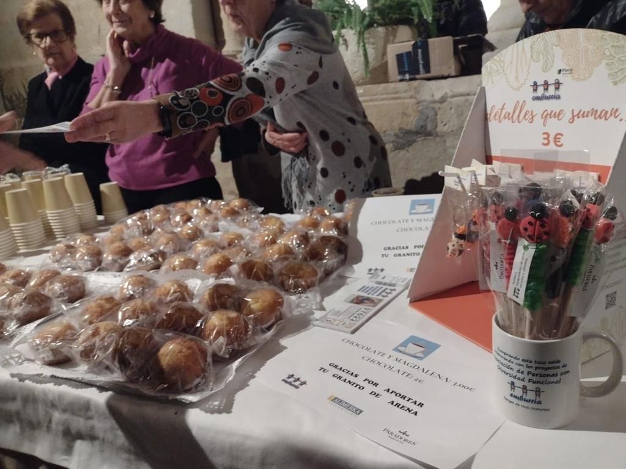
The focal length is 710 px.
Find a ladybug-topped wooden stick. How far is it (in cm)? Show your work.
Pixel: (538, 262)
Endpoints: (530, 337), (538, 202)
Apparent size = √((538 - 530)² + (337 - 202)²) = 135 px
Actual size ≈ 12.3 cm
Depth = focal length × actual size / apparent size = 710 × 12.3 / 135 = 64.7 cm
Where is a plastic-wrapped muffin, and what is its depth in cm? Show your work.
Pixel: (183, 363)
Endpoints: (175, 391), (190, 337)
Apparent size = √((190 - 175)² + (391 - 337)²) = 56 px
Actual size ≈ 6.2 cm
Depth = focal length × actual size / apparent size = 710 × 6.2 / 56 = 78.6 cm
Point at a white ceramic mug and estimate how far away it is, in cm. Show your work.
Pixel: (546, 377)
Endpoints: (494, 381), (622, 370)
Apparent size = √((622 - 494)² + (381 - 370)²) = 128 px
Actual size ≈ 12.3 cm
Depth = focal length × actual size / apparent size = 710 × 12.3 / 128 = 68.2 cm
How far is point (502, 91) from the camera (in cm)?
86.0
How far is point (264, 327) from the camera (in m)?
0.86
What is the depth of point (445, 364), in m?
0.78
